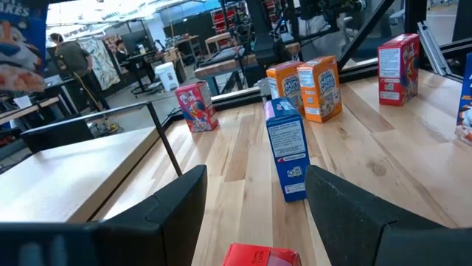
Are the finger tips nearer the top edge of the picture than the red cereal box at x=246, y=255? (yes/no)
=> yes
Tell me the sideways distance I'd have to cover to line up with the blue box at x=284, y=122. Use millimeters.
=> 43 millimeters to the right
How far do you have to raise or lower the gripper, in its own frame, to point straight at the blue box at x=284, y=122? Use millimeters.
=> 25 millimeters down
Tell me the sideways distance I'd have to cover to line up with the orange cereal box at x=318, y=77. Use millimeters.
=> 149 millimeters to the right
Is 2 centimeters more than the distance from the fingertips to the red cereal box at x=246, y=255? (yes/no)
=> no
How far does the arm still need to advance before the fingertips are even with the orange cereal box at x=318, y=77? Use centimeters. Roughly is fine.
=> 39 centimeters
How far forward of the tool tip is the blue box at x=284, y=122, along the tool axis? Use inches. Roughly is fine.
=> 7 inches
